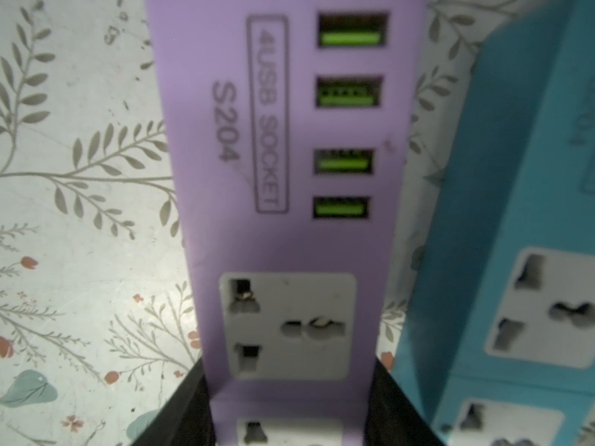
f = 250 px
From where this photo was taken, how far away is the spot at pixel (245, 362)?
The spot at pixel (245, 362) sits about 7.1 cm away.
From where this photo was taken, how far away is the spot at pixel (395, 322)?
The spot at pixel (395, 322) sits about 10.9 cm away.
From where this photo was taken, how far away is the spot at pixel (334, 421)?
The spot at pixel (334, 421) sits about 7.7 cm away.
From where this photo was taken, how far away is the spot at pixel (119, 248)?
The spot at pixel (119, 248) sits about 10.2 cm away.
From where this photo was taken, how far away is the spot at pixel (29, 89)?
The spot at pixel (29, 89) sits about 8.6 cm away.
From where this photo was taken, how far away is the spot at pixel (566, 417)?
The spot at pixel (566, 417) sits about 8.3 cm away.
